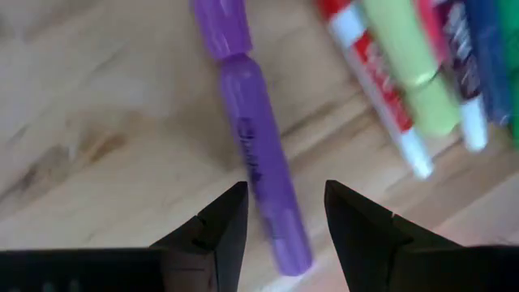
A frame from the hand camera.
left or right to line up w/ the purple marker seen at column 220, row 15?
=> The answer is left.
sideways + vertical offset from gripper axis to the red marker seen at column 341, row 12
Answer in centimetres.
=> It's 1.8 cm to the right and 6.8 cm up in the gripper's frame.
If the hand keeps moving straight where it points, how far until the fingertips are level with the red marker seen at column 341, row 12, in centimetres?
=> About 1.3 cm.
